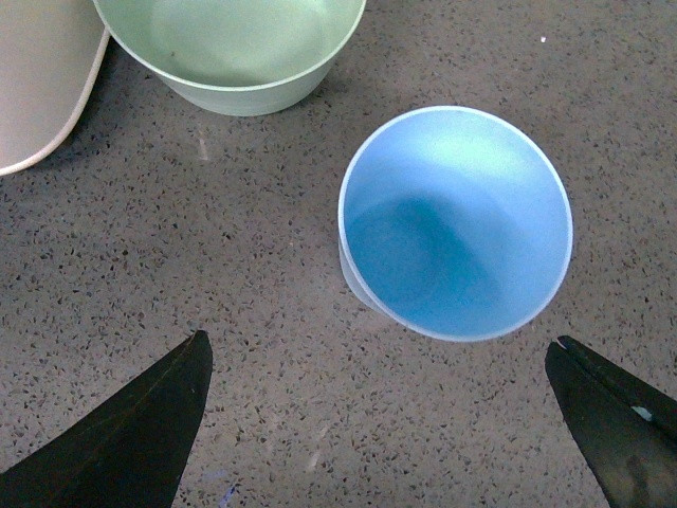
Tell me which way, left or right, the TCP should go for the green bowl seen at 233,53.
left
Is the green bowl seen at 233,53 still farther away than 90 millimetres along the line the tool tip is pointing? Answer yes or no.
yes
